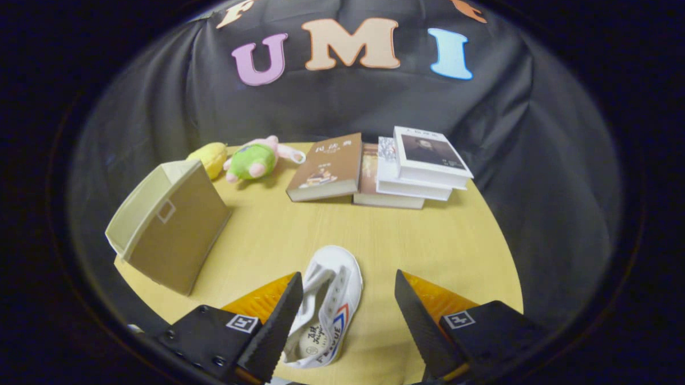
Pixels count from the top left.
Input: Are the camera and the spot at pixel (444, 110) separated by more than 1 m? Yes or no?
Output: no
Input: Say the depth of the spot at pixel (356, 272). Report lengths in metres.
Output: around 0.252 m
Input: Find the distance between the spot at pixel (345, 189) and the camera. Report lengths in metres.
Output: around 0.393 m
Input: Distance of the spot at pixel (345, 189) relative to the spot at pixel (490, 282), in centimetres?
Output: around 38.4 cm
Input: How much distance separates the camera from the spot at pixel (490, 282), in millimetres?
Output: around 240 mm
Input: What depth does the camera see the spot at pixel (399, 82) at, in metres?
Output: around 0.568 m
